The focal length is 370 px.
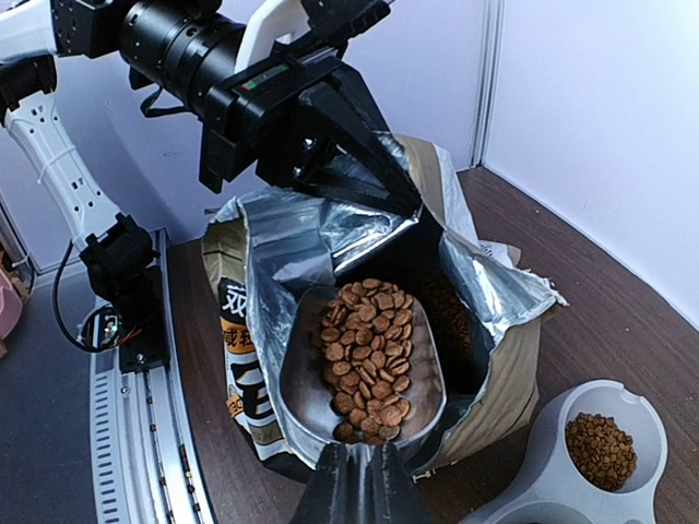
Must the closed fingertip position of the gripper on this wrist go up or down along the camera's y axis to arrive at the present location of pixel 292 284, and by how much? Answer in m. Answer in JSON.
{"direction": "up", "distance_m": 0.042}

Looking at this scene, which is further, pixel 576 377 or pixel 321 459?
pixel 576 377

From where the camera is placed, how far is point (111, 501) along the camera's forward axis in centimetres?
26.5

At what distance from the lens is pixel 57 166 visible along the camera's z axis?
1.025 ft

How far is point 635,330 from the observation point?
1.413ft

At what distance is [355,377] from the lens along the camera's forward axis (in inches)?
5.91

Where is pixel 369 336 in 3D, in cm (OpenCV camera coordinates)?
(0.7, 3.5, 16.3)

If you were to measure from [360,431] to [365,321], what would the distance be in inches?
2.08

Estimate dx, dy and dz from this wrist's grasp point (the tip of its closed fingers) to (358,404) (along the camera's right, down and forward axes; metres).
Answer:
(0.000, 0.004, 0.049)

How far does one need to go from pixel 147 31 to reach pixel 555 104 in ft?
2.317

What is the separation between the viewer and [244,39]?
0.446 feet

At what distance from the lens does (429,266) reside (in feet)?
0.647

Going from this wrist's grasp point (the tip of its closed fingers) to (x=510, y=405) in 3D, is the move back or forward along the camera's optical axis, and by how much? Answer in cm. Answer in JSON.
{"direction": "forward", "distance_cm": 2.7}

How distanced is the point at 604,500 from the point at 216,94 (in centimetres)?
40.0

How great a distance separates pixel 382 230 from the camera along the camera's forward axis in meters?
0.191

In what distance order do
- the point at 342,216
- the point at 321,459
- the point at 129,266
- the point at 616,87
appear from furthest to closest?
the point at 616,87 → the point at 129,266 → the point at 342,216 → the point at 321,459

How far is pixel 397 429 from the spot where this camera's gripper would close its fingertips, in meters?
0.042

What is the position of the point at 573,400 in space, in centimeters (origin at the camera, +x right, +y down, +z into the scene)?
(22.0, 14.1, 30.9)

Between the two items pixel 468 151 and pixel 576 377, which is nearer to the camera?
pixel 576 377

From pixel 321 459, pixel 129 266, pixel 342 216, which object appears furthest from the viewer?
pixel 129 266

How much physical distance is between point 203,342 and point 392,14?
63.2cm

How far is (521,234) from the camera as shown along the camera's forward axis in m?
0.613

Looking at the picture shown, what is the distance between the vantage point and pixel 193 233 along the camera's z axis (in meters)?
0.656

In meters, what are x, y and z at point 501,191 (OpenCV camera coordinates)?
(0.309, -0.143, 0.730)

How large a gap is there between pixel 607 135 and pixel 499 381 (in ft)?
2.076

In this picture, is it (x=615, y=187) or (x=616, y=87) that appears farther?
(x=615, y=187)

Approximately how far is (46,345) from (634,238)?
98.2cm
